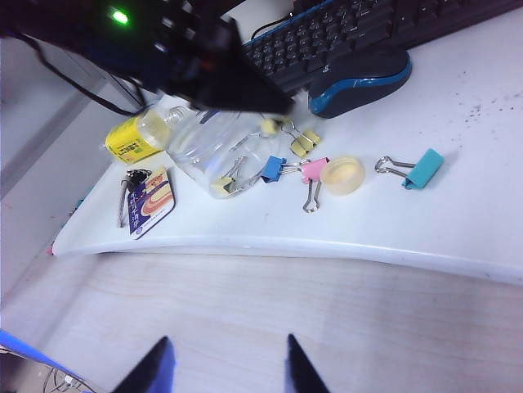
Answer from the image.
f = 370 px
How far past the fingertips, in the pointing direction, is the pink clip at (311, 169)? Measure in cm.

21.7 centimeters

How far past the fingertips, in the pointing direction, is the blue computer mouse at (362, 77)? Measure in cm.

26.6 centimeters

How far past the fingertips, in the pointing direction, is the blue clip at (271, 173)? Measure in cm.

24.4 centimeters

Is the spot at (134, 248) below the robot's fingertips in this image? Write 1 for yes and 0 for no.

0

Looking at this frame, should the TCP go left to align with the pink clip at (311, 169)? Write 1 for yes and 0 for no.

0

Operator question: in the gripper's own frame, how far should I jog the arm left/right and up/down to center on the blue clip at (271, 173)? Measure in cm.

0.9 centimeters to the right; 8.3 centimeters down

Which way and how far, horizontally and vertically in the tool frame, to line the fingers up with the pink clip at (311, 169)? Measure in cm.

4.3 centimeters to the right; 6.4 centimeters down

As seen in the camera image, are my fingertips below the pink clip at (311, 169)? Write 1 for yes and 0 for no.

1

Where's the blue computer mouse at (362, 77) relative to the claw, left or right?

right

